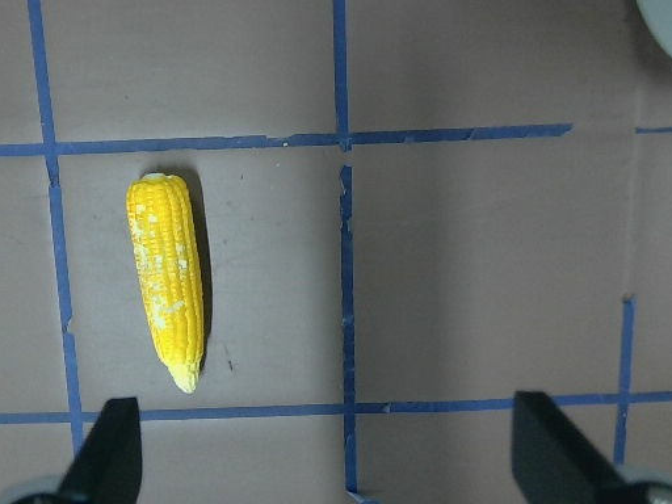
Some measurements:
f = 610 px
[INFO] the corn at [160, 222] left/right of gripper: left
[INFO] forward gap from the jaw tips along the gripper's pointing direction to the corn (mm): 299
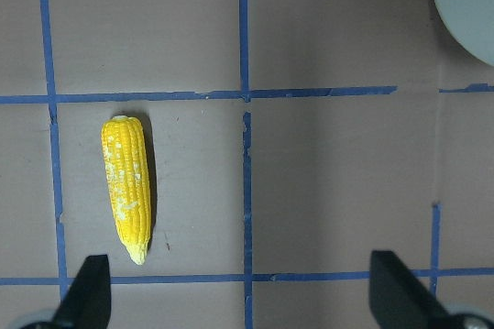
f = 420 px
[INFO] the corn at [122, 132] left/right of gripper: left
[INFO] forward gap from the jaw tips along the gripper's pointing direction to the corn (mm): 328
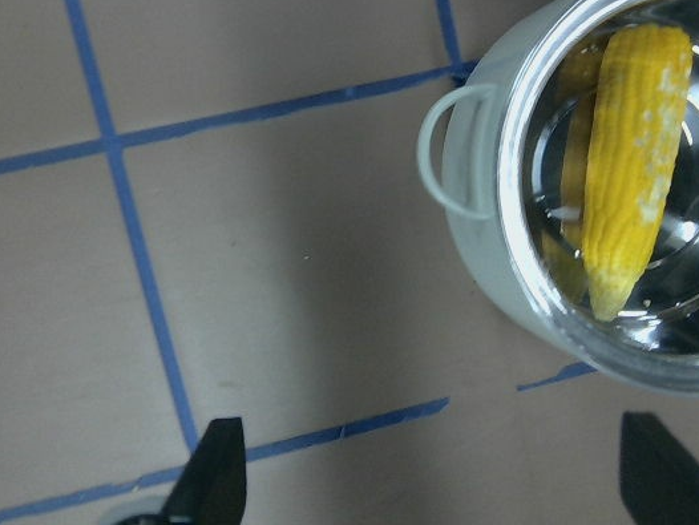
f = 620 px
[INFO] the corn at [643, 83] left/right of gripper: right
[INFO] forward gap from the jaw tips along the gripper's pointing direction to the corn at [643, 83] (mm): 210
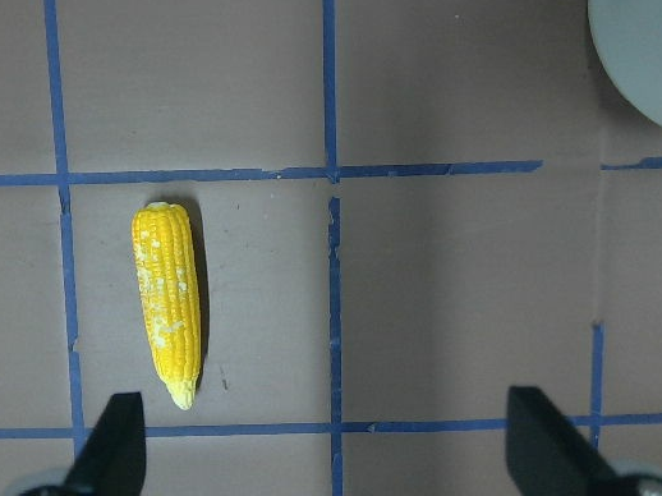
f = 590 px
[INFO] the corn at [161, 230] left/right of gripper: left
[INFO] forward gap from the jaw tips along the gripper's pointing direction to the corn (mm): 327
